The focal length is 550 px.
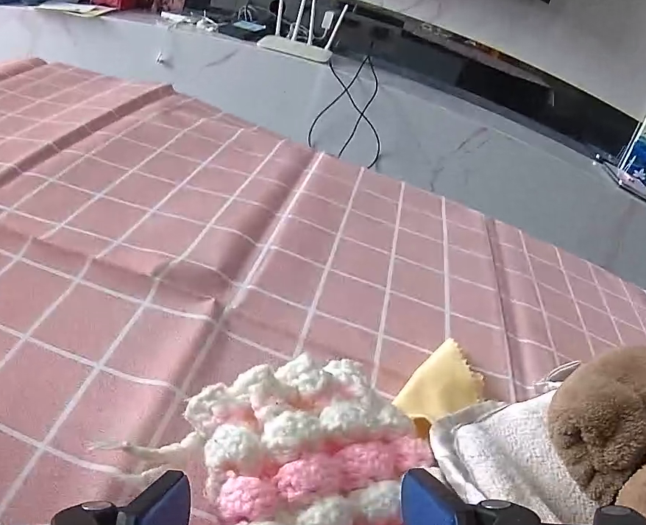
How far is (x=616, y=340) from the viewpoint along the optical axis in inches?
15.00

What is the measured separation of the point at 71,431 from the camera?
186mm

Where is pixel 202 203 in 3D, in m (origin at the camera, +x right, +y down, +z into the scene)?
(-0.080, -0.041, 0.365)

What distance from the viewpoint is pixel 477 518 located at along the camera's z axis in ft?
0.303

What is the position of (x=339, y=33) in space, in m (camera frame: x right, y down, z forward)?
(0.054, -0.684, 1.538)

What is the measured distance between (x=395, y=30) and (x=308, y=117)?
40.3cm

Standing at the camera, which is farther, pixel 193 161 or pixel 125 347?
pixel 193 161

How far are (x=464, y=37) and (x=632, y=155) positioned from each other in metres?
0.630

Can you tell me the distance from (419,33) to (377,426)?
1.560m

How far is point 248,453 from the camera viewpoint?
15.6cm

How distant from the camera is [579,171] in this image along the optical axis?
1366 millimetres

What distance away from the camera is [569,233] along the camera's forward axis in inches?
57.21

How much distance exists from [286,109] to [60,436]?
4.451 feet

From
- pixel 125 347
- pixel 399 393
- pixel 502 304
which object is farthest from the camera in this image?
pixel 502 304

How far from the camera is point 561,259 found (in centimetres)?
47.5

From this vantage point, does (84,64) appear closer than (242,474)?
No

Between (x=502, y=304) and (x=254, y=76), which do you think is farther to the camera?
(x=254, y=76)

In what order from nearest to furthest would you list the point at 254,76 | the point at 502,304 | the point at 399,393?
the point at 399,393, the point at 502,304, the point at 254,76

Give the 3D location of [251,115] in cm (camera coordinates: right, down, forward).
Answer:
(-19.0, -40.8, 147.8)

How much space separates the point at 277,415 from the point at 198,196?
235 mm

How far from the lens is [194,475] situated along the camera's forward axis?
18.7cm

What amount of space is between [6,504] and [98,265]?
14.5cm

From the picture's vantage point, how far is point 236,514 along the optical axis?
143 mm
